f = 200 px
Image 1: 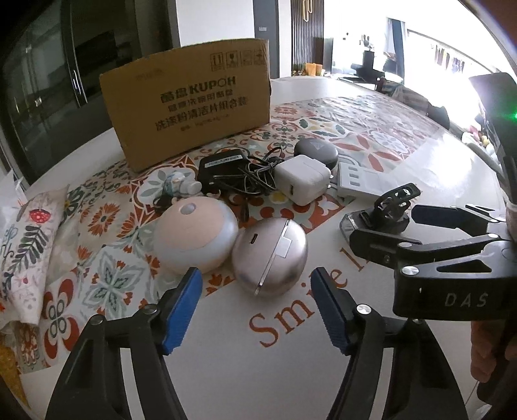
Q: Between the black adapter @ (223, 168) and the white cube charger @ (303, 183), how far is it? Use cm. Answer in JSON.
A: {"estimate_cm": 7.6}
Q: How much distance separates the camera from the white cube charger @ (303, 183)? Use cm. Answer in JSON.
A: {"estimate_cm": 17.0}
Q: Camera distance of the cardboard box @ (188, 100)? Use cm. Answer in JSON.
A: {"estimate_cm": 21.0}
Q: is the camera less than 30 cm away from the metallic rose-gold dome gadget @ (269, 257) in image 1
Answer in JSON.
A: {"estimate": true}
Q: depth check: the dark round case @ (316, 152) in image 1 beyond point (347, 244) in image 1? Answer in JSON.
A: {"estimate": true}
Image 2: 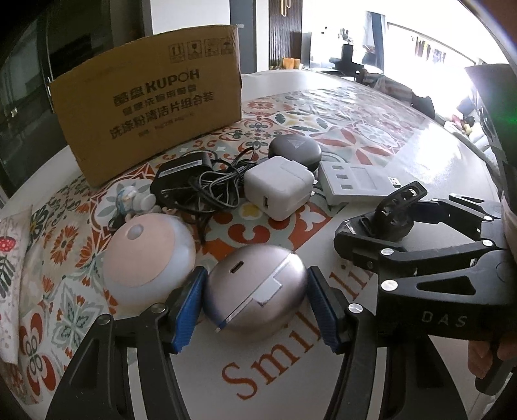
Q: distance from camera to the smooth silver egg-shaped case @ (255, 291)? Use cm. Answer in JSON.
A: {"estimate_cm": 9.3}
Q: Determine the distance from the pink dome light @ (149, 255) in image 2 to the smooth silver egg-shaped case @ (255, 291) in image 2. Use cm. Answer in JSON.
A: {"estimate_cm": 6.4}
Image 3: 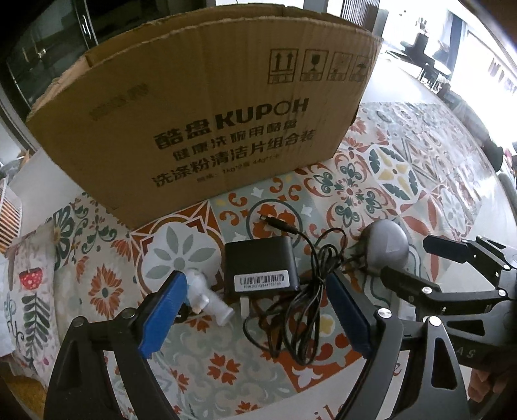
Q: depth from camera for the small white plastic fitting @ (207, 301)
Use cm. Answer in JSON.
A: {"estimate_cm": 12.8}
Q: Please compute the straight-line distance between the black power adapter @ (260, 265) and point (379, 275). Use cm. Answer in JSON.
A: {"estimate_cm": 10.2}
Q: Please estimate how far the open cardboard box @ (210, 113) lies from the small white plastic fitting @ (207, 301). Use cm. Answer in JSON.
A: {"estimate_cm": 12.1}
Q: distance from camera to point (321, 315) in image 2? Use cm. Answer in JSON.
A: {"estimate_cm": 8.4}
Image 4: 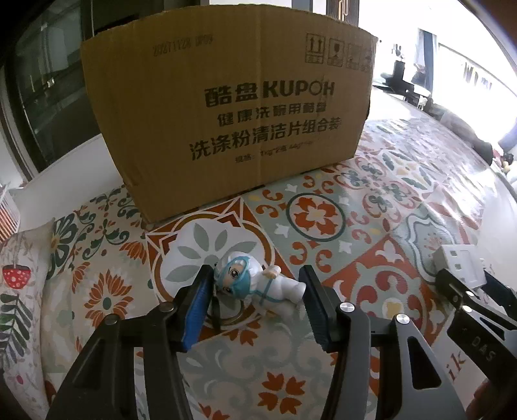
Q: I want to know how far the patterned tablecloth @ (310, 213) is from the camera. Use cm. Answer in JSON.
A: {"estimate_cm": 16.3}
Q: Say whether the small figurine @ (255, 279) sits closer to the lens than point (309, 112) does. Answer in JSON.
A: {"estimate": true}
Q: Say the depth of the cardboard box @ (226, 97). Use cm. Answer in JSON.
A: {"estimate_cm": 10.4}
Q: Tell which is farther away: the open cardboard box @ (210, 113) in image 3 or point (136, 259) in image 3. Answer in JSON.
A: {"estimate": "point (136, 259) in image 3"}
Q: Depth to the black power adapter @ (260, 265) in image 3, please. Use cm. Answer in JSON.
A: {"estimate_cm": 13.7}
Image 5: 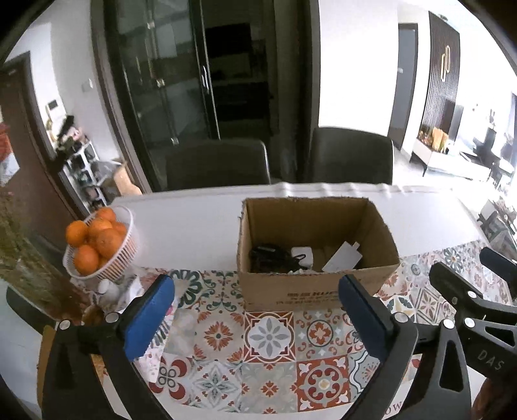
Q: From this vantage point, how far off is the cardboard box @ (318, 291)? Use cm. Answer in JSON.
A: {"estimate_cm": 26.5}
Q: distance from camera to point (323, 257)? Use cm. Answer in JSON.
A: {"estimate_cm": 41.2}
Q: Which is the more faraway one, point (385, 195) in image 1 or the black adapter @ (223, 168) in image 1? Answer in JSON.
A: {"estimate": "black adapter @ (223, 168) in image 1"}
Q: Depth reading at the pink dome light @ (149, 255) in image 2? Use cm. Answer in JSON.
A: {"estimate_cm": 10.2}
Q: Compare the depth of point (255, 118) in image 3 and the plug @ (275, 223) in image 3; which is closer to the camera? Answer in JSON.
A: {"estimate": "point (255, 118) in image 3"}
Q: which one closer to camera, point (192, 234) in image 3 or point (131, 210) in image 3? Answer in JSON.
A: {"estimate": "point (131, 210) in image 3"}
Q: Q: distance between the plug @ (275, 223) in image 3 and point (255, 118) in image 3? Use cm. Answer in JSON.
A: {"estimate_cm": 9.1}
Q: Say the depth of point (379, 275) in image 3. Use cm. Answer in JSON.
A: {"estimate_cm": 14.0}
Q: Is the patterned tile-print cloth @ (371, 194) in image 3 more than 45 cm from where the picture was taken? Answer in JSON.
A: {"estimate": false}
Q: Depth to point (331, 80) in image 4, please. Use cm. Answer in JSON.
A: {"estimate_cm": 11.9}
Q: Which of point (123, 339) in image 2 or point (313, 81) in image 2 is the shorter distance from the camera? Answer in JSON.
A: {"estimate": "point (123, 339) in image 2"}
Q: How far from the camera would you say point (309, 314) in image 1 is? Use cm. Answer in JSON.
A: {"estimate_cm": 12.5}
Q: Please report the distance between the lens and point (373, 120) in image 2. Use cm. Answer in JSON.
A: {"estimate_cm": 32.2}
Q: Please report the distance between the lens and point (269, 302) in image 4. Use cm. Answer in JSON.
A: {"estimate_cm": 9.0}
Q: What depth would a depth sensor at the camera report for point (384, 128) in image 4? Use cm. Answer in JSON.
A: {"estimate_cm": 30.3}
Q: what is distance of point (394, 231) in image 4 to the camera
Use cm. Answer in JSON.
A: {"estimate_cm": 14.9}
